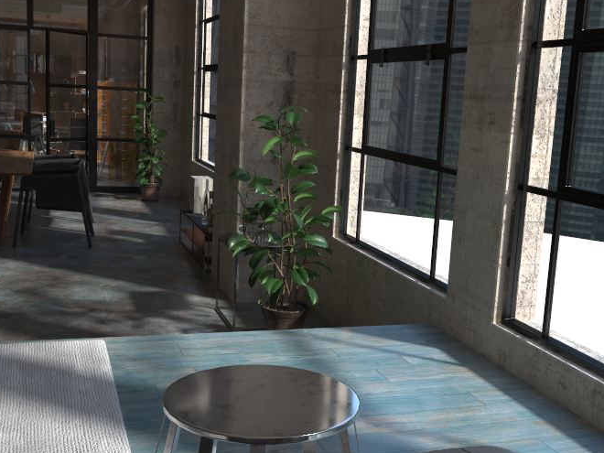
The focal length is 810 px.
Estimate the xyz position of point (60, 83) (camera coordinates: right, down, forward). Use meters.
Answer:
(-3.38, -2.00, 11.53)

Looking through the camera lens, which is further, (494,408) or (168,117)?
(168,117)

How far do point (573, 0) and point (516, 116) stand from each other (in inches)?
21.7

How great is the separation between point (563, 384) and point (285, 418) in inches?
72.3

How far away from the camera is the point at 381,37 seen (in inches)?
204

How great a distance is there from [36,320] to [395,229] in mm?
2545

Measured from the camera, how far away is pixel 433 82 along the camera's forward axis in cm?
447

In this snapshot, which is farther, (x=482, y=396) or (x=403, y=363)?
(x=403, y=363)

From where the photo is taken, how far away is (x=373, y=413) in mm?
3039

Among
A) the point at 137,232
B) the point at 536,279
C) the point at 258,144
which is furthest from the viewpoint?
the point at 137,232

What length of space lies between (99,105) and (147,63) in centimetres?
95

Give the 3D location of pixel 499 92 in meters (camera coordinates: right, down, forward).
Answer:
(0.90, -0.61, 3.68)

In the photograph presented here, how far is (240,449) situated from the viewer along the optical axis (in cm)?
268

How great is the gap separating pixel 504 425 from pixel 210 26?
843cm

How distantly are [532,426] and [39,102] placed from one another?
54.3 feet

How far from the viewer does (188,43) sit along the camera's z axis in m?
11.7

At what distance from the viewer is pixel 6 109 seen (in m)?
11.7

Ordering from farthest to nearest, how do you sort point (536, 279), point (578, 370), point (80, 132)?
point (80, 132)
point (536, 279)
point (578, 370)

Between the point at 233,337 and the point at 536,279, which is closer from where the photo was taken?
the point at 536,279

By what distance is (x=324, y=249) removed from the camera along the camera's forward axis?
5430 millimetres

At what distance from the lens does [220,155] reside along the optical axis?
6792 mm

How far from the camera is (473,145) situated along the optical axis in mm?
3898

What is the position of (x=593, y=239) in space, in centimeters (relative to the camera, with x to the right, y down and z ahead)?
(114, 5, 314)
